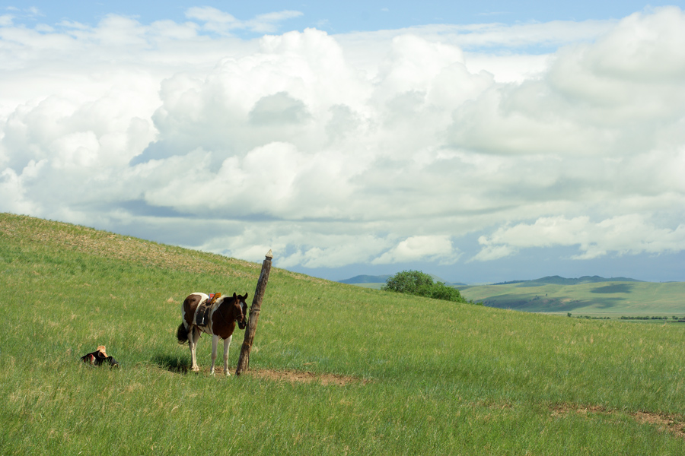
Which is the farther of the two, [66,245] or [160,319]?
[66,245]

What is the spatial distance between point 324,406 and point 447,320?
23.9 metres

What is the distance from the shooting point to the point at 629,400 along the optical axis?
1380cm

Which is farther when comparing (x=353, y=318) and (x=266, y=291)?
(x=266, y=291)

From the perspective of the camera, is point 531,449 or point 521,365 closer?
point 531,449

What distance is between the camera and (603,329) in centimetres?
3422

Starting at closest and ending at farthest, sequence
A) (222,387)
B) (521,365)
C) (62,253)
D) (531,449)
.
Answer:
1. (531,449)
2. (222,387)
3. (521,365)
4. (62,253)

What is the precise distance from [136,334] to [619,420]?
13.4 meters

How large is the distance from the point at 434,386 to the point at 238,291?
77.9ft

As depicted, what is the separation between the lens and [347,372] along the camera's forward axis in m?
14.4

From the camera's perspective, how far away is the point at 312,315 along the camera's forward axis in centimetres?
2656

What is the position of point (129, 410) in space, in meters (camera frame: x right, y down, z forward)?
(-3.14, 2.68, 7.41)

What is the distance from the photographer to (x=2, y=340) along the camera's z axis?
12.6 m

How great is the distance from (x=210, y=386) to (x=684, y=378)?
636 inches

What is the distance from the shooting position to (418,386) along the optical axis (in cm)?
1338

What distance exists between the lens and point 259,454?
675 centimetres

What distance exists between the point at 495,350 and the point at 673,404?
23.2 ft

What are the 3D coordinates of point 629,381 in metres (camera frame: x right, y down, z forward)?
(9.30, 4.98, 16.34)

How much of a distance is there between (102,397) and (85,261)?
108ft

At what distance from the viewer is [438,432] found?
880 cm

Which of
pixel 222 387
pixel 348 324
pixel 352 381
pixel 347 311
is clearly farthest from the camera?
pixel 347 311

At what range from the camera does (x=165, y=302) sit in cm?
2525

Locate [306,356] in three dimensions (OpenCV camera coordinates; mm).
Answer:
(-1136, 4031, 15828)
